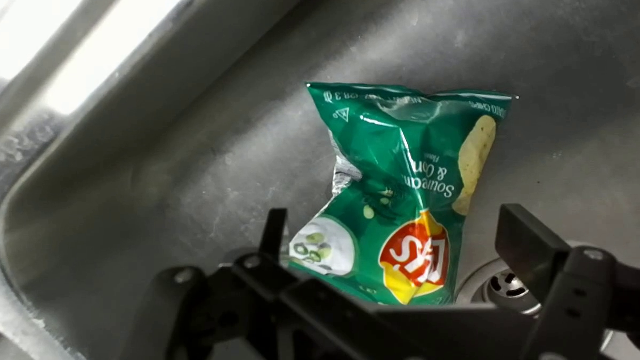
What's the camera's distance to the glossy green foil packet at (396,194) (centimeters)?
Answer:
about 21.9 cm
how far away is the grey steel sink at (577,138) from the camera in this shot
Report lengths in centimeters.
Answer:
about 24.7 cm
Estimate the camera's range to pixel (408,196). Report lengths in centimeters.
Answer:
about 21.2 cm
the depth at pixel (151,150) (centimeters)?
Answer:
about 26.8 cm
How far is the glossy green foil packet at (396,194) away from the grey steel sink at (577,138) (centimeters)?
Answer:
about 12.8 cm
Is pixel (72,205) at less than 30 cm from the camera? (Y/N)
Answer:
Y
